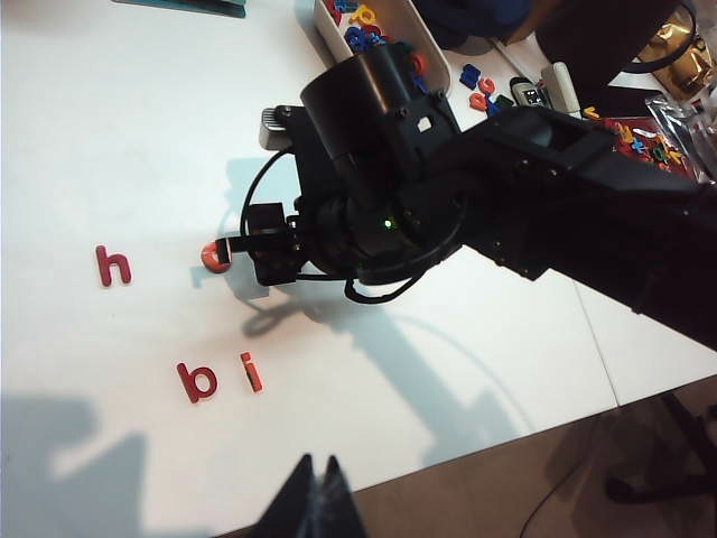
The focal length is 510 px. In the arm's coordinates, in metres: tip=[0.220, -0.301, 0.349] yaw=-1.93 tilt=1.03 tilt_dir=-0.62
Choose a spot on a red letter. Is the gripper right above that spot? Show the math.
Red letter: at (195, 392)
Spot straight below the gripper: (161, 511)
Error right in the image ≈ 0.008 m
Error up in the image ≈ 0.082 m
Image right, in the arm's axes = (cos(yaw), sin(yaw)) = (cos(-1.93), sin(-1.93)) = (-0.352, -0.936)
Image up, in the arm's axes = (-sin(yaw), cos(yaw)) = (0.936, -0.352)
Move = error right * image right + error up * image up = 0.008 * (-0.352, -0.936) + 0.082 * (0.936, -0.352) = (0.074, -0.036) m
New position = tip + move = (0.220, -0.301) + (0.074, -0.036) = (0.294, -0.337) m
Length of the move = sqrt(0.074^2 + (-0.036)^2) = 0.082 m
Lined up (within 0.02 m)? 0.082 >= 0.02, so no
